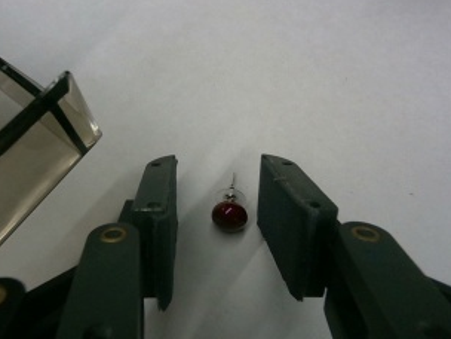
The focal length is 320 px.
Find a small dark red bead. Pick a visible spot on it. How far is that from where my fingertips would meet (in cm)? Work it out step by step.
Where the fingertips would meet: at (220, 182), depth ~ 11.4 cm
Small dark red bead: at (229, 211), depth ~ 9.2 cm
Forward = object depth - fingertip depth = 9.2 - 11.4 = -2.2 cm
Right of the fingertips ~ 0.1 cm
Down from the fingertips ~ 0.7 cm
Total distance = sqrt(forward**2 + right**2 + down**2) = sqrt((-2.2)**2 + 0.1**2 + 0.7**2) = 2.3 cm
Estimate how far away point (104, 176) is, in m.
0.12
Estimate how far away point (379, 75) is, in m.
0.13
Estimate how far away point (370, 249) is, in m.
0.06
